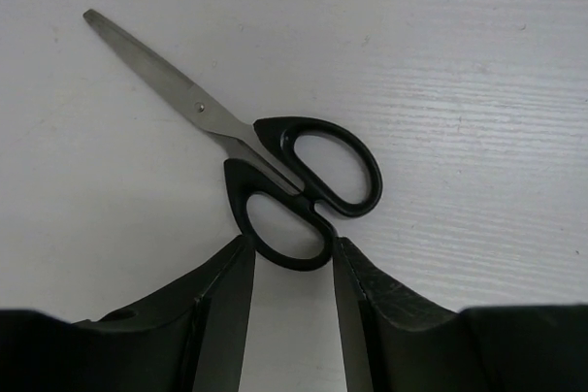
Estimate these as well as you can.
What's the camera's distance to the black-handled silver scissors seen at (304,179) in cm? Roughly is fine. Reply in plain English.
The camera is separated from the black-handled silver scissors seen at (304,179) by 16 cm.
Would the tool's pointing direction hit within 2.1 cm of the black-handled silver scissors seen at (304,179)?
yes
